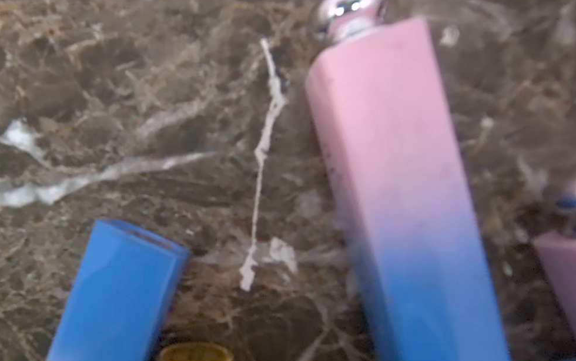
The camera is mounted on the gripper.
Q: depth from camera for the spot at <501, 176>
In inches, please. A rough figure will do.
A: Approx. 4 in.
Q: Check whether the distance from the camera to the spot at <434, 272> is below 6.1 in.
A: Yes.
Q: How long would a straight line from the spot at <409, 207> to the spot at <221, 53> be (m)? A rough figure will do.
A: Approx. 0.05 m.
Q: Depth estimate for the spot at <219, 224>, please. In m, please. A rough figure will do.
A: Approx. 0.10 m.
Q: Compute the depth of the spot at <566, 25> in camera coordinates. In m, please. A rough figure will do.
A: Approx. 0.11 m.
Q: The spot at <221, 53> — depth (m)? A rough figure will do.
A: Approx. 0.10 m.
